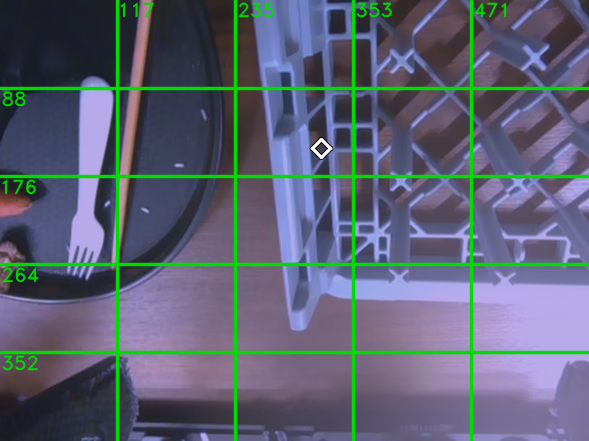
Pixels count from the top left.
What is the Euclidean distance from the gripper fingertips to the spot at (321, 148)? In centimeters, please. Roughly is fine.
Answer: 21 cm in a straight line.
